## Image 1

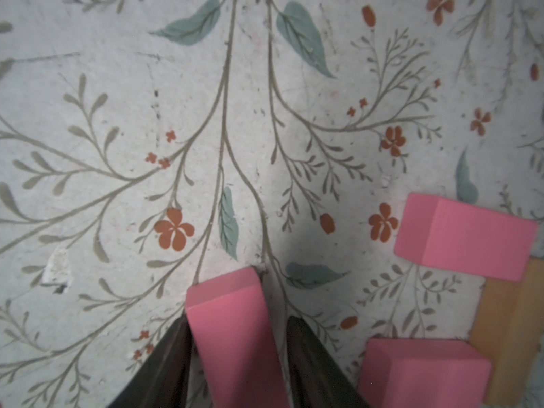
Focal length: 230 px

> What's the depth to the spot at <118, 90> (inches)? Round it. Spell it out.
three inches
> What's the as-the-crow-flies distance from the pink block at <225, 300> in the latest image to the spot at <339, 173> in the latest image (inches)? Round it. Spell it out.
three inches
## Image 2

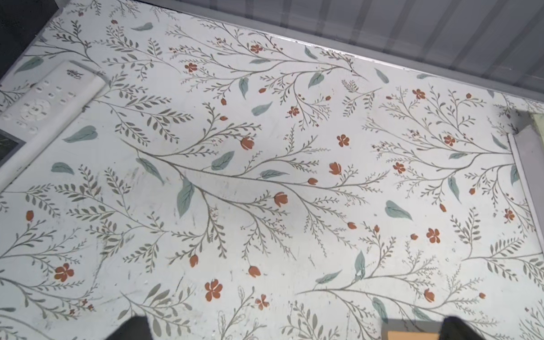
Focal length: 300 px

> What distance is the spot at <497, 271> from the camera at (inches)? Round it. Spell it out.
twelve inches
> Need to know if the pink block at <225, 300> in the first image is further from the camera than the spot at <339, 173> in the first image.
no
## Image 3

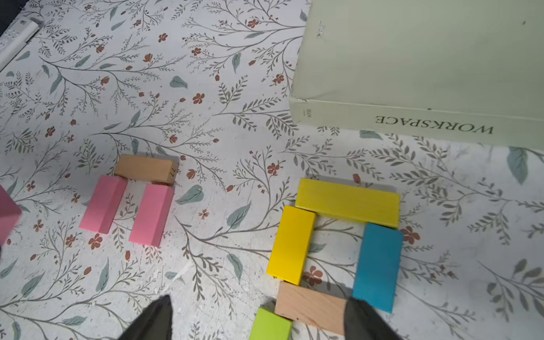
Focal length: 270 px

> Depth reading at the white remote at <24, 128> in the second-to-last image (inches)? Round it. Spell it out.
twelve inches
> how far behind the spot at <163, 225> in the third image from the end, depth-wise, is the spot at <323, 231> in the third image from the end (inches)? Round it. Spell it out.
one inch
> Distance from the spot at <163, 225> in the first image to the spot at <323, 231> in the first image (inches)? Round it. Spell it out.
three inches
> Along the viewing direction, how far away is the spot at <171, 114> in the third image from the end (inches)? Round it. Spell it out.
three inches
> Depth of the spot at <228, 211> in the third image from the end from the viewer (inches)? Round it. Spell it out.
four inches
